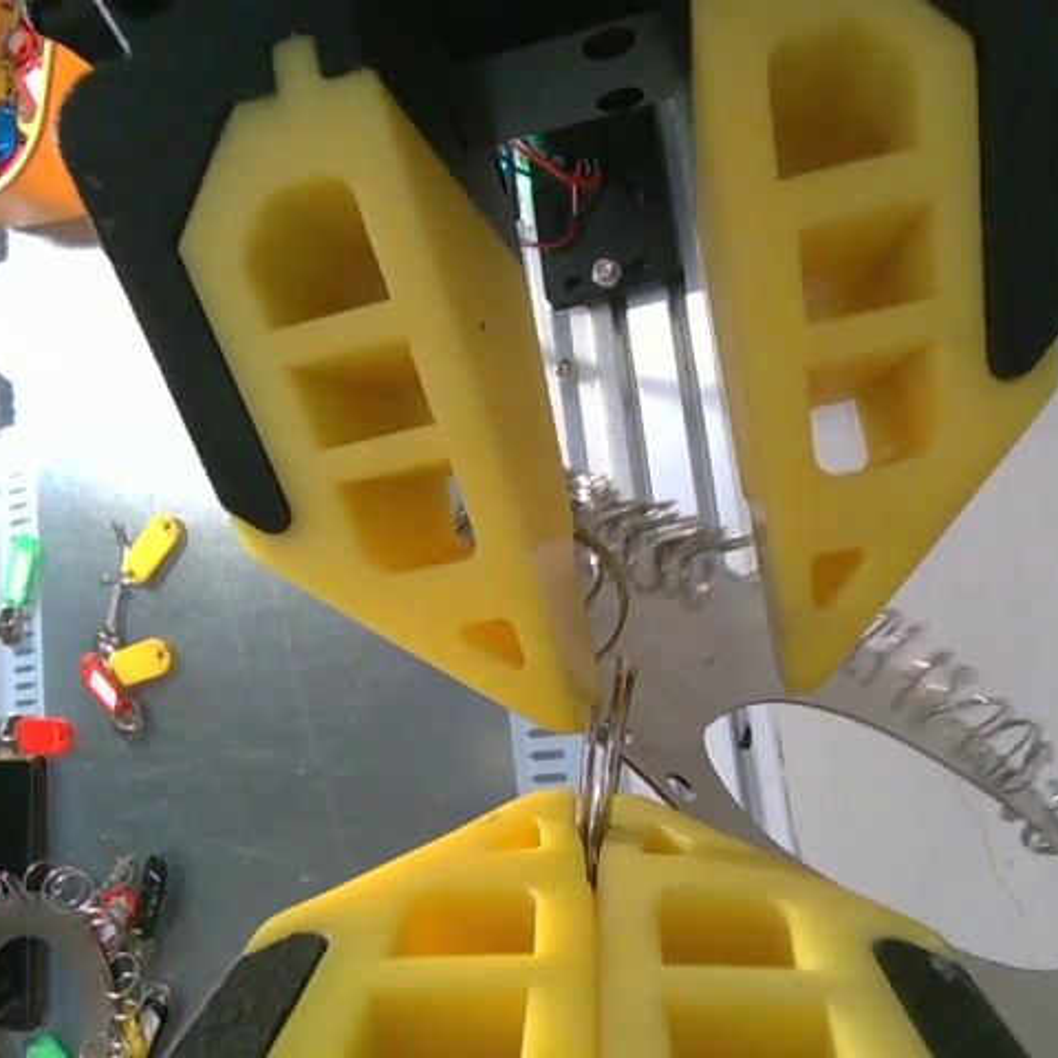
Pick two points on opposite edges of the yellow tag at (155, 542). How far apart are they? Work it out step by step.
Actual size ≈ 4.9 cm
Opposite edges: (127, 579), (174, 518)
Apparent size = √((174 - 127)² + (579 - 518)²) = 77 px
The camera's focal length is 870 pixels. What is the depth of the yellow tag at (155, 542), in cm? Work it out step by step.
Distance = focal length × actual size / apparent size = 870 × 4.9 / 77 = 55.4 cm
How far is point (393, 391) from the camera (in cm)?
8.3
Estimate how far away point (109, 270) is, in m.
0.567
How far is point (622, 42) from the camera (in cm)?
10.0
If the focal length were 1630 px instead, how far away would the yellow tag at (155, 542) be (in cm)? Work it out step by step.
Distance = focal length × actual size / apparent size = 1630 × 4.9 / 77 = 103.7 cm
